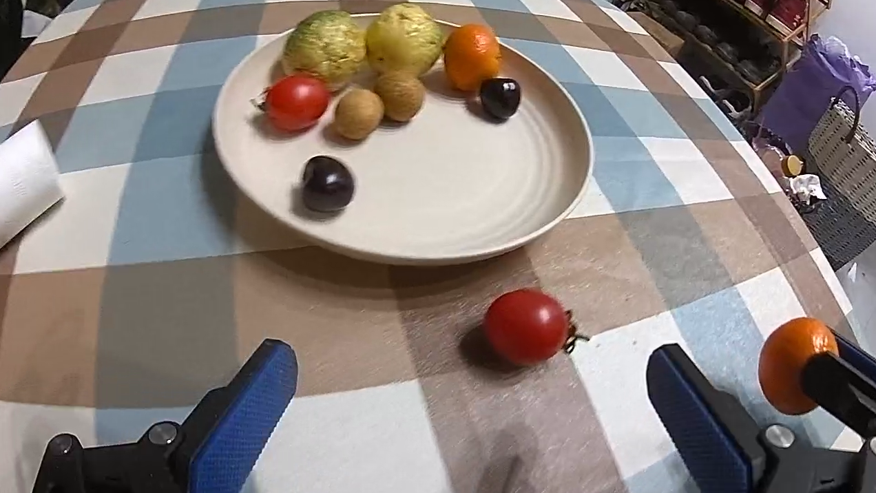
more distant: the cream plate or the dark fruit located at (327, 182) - the cream plate
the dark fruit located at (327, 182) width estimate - 2cm
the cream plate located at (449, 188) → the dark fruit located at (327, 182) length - 6cm
